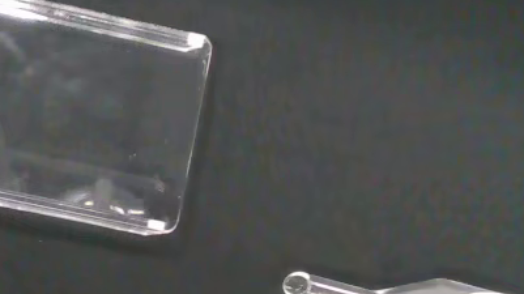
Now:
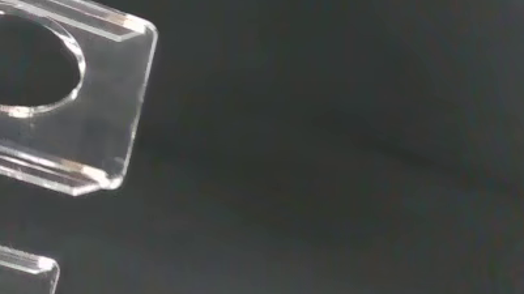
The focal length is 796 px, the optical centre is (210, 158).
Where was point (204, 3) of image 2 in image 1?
out of view
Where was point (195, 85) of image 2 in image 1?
out of view
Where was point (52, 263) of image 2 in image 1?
[203, 39]
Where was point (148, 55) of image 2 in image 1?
out of view
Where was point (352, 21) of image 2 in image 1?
out of view
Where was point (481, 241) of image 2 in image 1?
out of view
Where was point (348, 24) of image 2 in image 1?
out of view
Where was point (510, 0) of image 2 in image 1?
out of view
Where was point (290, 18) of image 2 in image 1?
out of view
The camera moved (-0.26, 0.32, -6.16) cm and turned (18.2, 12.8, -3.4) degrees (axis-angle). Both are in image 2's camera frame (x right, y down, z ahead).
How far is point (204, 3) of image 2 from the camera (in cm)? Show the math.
In image 1: out of view, so can't triangulate
Depth ≈ 60.6 cm
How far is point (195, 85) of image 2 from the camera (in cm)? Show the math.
In image 1: out of view, so can't triangulate
Depth ≈ 54.7 cm
